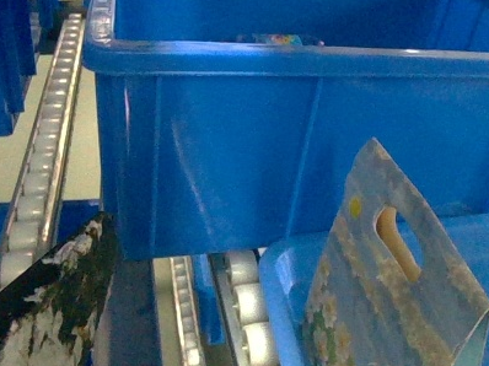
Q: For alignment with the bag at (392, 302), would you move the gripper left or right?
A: Right
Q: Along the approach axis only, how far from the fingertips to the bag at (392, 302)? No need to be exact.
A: 8 cm
